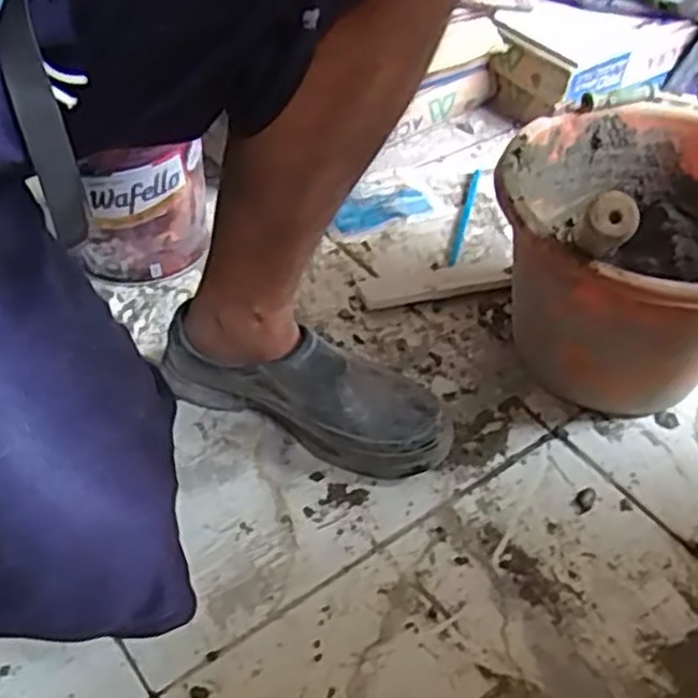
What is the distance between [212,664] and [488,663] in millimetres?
198

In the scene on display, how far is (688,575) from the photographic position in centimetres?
62.7

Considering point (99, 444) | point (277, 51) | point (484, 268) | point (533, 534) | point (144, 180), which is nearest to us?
point (99, 444)

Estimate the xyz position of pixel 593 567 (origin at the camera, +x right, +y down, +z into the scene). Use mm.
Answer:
(195, 175, 623)

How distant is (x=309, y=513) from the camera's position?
65.3 centimetres

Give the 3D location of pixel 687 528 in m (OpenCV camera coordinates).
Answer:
(0.285, 0.151, 0.656)

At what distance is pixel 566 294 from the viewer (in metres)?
0.62

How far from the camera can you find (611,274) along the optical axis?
22.86 inches

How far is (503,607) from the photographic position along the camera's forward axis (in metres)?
0.60

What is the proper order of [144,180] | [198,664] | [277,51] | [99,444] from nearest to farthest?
[99,444] < [277,51] < [198,664] < [144,180]

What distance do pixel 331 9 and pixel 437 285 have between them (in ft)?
1.49

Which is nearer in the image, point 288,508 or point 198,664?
point 198,664

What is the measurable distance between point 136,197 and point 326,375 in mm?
272

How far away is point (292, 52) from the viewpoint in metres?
0.45

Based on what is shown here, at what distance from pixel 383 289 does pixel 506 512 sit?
296mm

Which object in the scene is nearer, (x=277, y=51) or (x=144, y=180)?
(x=277, y=51)

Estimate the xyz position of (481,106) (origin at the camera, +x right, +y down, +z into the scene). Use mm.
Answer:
(192, -349, 1149)

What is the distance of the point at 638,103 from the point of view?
765 mm

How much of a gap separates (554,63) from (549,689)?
2.614ft

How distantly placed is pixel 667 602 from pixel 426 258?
0.45 m

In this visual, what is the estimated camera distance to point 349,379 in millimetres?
676

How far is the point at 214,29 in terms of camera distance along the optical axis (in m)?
0.46
